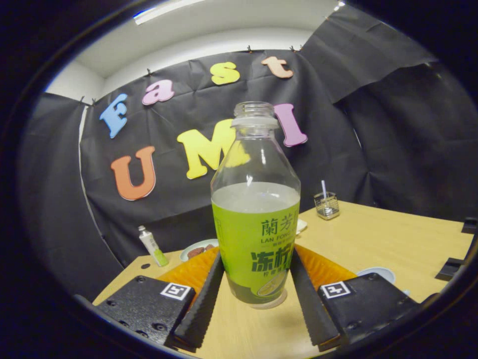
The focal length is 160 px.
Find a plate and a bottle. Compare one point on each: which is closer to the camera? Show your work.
Plate: pixel (203, 243), depth ≈ 63.5 cm
Bottle: pixel (254, 181), depth ≈ 9.1 cm
Depths: 9.1 < 63.5
Closer: bottle
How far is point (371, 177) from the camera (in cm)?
87.4
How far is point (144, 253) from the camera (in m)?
0.653
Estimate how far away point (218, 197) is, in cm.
9.5
